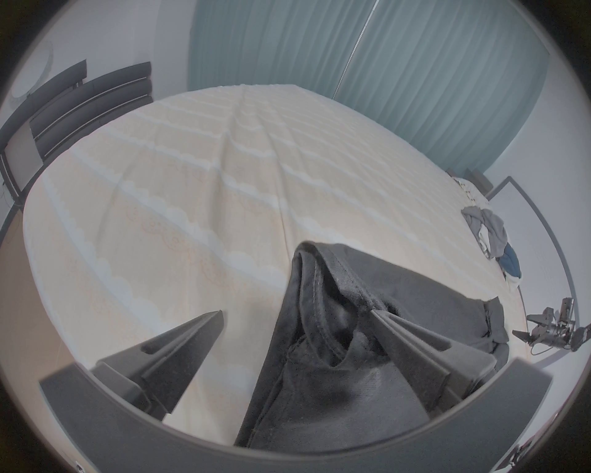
Range to pixel (302, 228)?
6.4 inches.
Which one's further back, pixel (384, 155) or pixel (185, 117)?
Pixel (384, 155) is further.
For pixel (336, 131) and pixel (369, 196), whose distance to the camera is larger?
Pixel (336, 131) sits farther back.
